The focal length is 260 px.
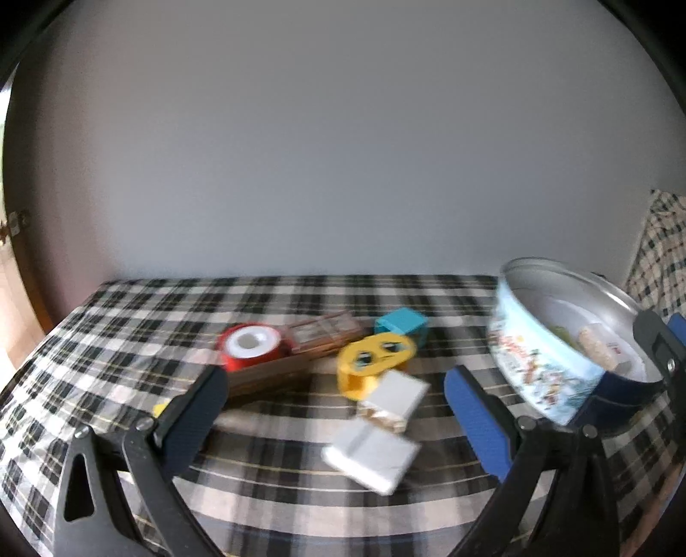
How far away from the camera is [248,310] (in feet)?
0.99

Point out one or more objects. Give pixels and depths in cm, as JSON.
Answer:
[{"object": "red tape roll", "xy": [251, 345], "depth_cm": 21.6}, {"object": "black-and-white checked cloth", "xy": [129, 326], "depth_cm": 26.4}, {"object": "brown wooden bar", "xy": [275, 377], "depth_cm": 18.4}, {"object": "teal block", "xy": [401, 322], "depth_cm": 22.8}, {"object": "round tin", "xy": [540, 373], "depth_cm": 15.4}, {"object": "yellow face block", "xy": [373, 364], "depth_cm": 18.2}]

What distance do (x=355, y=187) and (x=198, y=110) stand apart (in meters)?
0.25

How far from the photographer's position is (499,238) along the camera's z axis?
1.161 feet

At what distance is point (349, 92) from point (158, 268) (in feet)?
1.33

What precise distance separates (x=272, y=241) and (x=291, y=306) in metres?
0.11

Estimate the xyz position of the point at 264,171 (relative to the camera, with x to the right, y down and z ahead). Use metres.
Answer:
(-0.094, -0.158, 0.313)

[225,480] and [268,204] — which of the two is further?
[268,204]

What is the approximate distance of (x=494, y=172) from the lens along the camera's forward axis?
30.2 cm

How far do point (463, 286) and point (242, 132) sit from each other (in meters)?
0.38

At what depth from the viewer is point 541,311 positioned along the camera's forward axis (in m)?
0.27

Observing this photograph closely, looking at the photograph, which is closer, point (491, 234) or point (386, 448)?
point (386, 448)

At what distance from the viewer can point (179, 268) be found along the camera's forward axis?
0.38 meters

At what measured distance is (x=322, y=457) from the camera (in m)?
0.15

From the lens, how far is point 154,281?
14.77 inches

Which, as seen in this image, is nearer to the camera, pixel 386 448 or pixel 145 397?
pixel 386 448

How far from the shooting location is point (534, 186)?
305 millimetres

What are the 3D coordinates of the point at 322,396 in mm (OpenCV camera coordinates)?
(-10, 83, 193)
